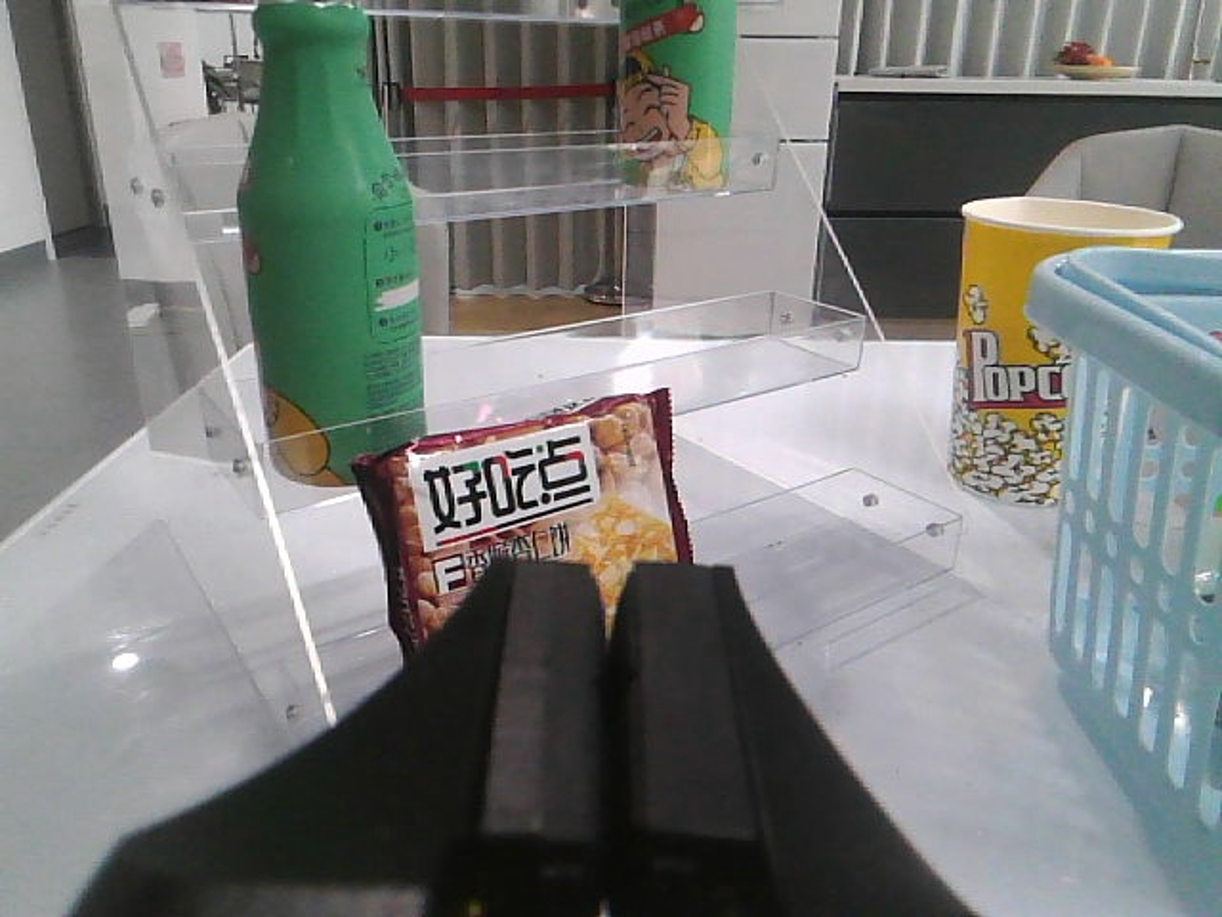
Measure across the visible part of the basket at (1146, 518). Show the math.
Real size: about 22.1 cm
Edge pixels: (1123, 247), (1123, 789)
Apparent size = 789 - 247 = 542 px
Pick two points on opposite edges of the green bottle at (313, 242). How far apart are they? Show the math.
Real size: about 6.3 cm
Edge pixels: (244, 247), (415, 236)
Apparent size = sqrt((415 - 244)^2 + (247 - 236)^2) = 171 px
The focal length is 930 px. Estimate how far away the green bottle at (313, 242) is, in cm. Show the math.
Depth = focal length * real size / apparent size = 930 * 6.3 / 171 = 34.3 cm
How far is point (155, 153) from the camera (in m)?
0.39
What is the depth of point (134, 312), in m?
0.50
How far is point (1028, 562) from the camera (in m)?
0.53
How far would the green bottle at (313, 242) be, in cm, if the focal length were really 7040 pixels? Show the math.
Depth = focal length * real size / apparent size = 7040 * 6.3 / 171 = 259.4 cm
